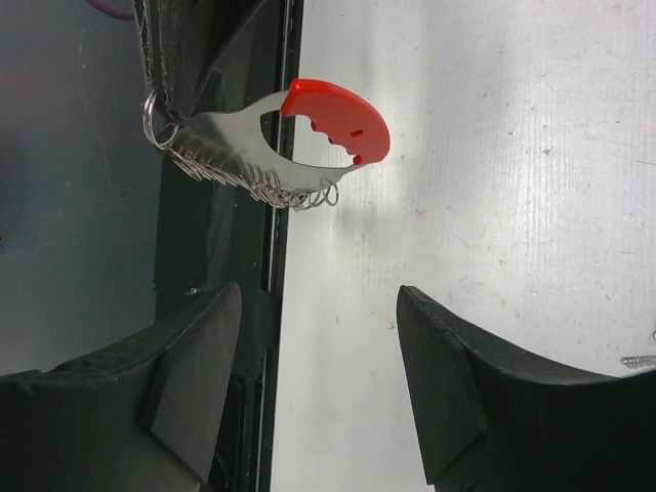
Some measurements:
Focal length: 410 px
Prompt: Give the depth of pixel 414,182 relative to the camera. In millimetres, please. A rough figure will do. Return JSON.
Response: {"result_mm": 354}

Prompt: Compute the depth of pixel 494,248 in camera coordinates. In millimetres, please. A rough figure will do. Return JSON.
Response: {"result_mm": 329}

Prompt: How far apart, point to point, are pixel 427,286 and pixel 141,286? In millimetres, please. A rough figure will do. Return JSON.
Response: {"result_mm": 312}

